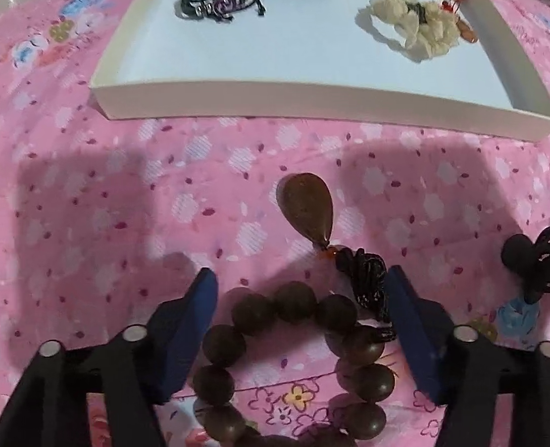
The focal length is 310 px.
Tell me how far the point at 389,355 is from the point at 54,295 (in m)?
0.178

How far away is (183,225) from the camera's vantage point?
0.510 ft

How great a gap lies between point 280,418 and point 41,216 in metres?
0.173

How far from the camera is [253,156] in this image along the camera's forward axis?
16.9 centimetres

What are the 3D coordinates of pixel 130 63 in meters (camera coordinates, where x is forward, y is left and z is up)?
(0.185, 0.106, 0.111)

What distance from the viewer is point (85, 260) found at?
0.481ft

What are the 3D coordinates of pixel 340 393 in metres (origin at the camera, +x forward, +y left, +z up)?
(0.130, -0.029, -0.082)

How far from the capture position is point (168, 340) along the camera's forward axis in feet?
0.248

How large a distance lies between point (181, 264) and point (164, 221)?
2.5 centimetres

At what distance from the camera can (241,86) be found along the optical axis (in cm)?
14.9

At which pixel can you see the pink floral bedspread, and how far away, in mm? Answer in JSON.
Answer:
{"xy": [48, 227], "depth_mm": 150}

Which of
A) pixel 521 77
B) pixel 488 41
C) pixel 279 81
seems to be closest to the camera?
pixel 279 81

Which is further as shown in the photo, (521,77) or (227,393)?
(521,77)

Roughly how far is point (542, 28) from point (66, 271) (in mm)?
554

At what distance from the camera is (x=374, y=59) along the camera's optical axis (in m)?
0.196

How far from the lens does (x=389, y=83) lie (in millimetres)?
189

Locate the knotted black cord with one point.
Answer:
(366, 282)

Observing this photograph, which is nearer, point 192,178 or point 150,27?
point 192,178

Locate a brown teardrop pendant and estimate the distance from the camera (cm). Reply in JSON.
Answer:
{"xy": [308, 209], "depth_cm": 15.3}

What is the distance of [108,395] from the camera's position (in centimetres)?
5.5

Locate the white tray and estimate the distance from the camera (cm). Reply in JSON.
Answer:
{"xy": [326, 103], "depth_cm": 16.2}
